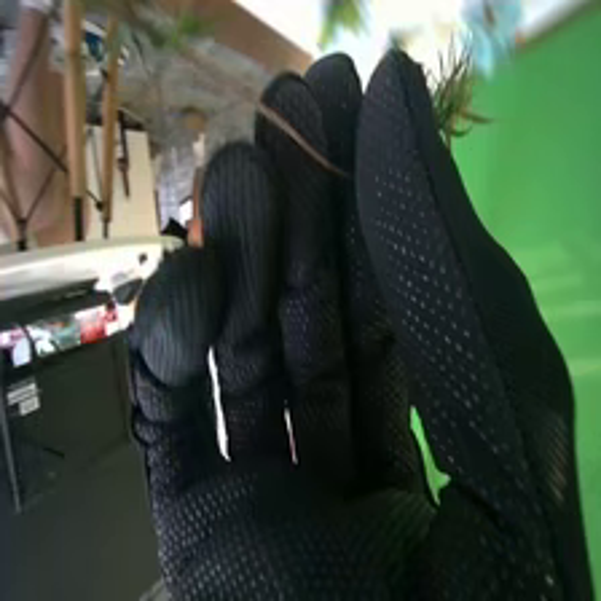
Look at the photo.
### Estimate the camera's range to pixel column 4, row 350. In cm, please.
57.8

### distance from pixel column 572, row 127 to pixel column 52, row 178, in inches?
60.8

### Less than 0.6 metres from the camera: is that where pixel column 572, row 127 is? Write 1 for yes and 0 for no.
0

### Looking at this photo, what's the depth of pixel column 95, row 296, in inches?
29.8

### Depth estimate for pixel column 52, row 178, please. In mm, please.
821

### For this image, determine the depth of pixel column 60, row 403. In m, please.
0.624

